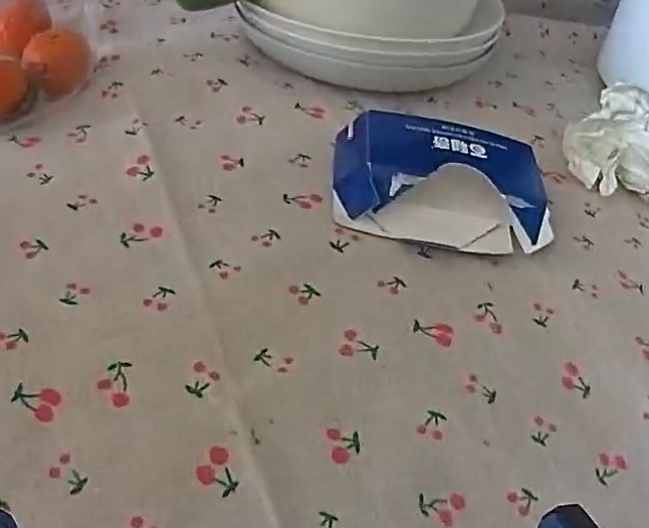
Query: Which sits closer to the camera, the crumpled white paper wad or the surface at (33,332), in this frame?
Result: surface at (33,332)
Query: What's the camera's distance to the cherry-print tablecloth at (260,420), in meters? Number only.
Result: 0.204
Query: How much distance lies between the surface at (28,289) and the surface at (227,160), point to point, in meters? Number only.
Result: 0.117
